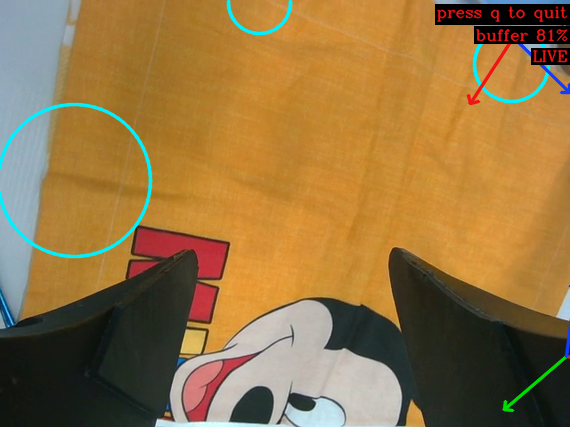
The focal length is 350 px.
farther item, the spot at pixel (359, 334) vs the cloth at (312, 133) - The spot at pixel (359, 334)
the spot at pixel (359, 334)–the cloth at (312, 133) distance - 21 cm
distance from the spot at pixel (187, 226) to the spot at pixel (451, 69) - 26 cm
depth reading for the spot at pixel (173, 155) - 26 cm
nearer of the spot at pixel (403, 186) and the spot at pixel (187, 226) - The spot at pixel (187, 226)
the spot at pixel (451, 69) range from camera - 30 cm
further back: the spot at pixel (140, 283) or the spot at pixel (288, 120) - The spot at pixel (288, 120)
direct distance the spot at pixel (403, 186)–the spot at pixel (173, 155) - 20 cm
